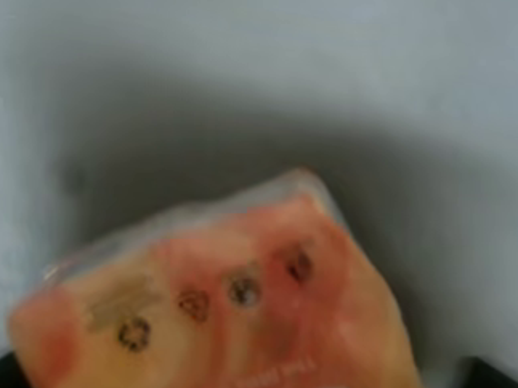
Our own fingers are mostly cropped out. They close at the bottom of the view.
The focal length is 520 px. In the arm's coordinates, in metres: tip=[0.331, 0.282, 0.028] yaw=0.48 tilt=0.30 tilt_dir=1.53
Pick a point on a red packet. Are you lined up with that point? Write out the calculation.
Red packet: pixel (212, 347)
Going straight down, the gripper lands at: (243, 379)
Error right in the picture ≈ -0.008 m
Error up in the picture ≈ 0.018 m
Picture right, in the arm's axes = (cos(yaw), sin(yaw)) = (cos(0.48), sin(0.48)) = (0.887, 0.462)
Picture up, in the arm's axes = (-sin(yaw), cos(yaw)) = (-0.462, 0.887)
Move = error right × picture right + error up × picture up = -0.008 × (0.887, 0.462) + 0.018 × (-0.462, 0.887) = (-0.015, 0.012) m
New position = tip + move = (0.331, 0.282) + (-0.015, 0.012) = (0.316, 0.294) m
Length of the move = √((-0.015)² + 0.012²) = 0.019 m
Lined up (within 0.02 m)? 0.019 < 0.02, so yes
